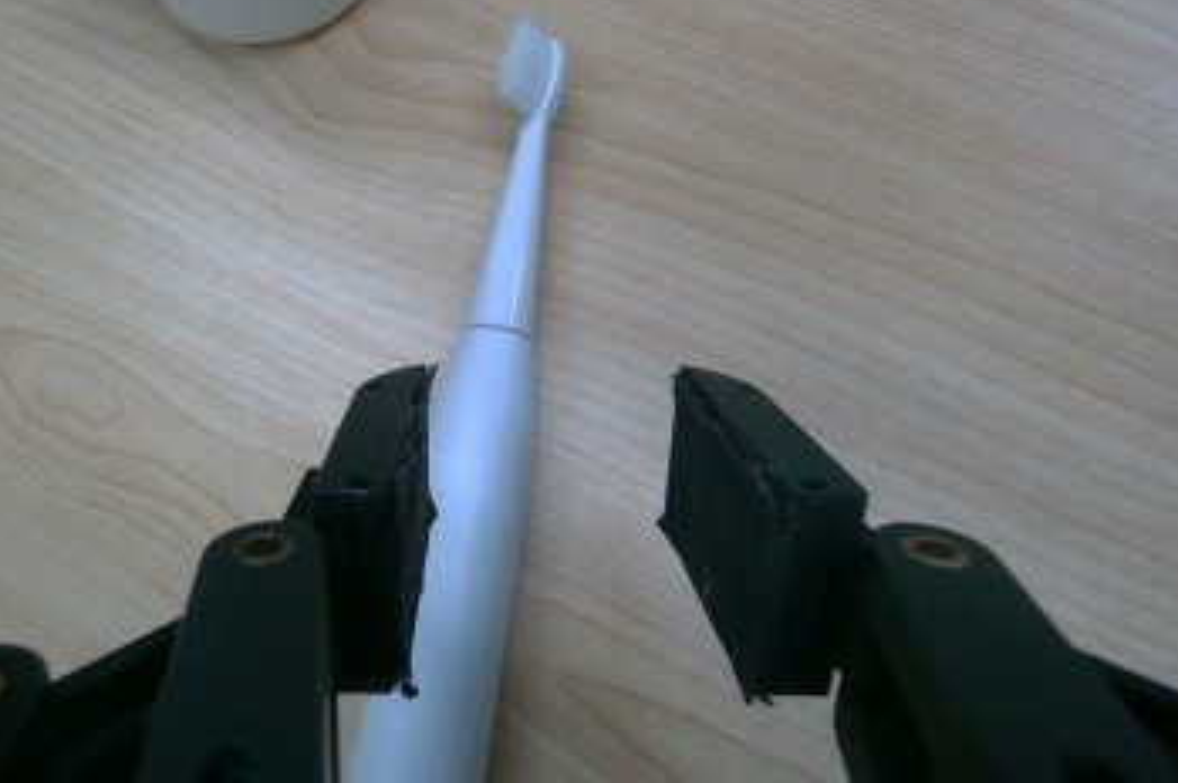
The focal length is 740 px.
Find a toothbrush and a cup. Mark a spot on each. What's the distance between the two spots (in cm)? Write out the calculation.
Toothbrush: pixel (423, 740), depth: about 13.2 cm
Cup: pixel (244, 8), depth: about 19.4 cm
Offset across the image: about 17.2 cm
Depth offset = 19.4 - 13.2 = 6.2 cm
Straight-line distance = sqrt(offset across the image^2 + depth offset^2) = sqrt(17.2^2 + 6.2^2) = 18.3 cm
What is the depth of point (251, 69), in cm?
20.6
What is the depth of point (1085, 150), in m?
0.177
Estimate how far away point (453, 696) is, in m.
0.135
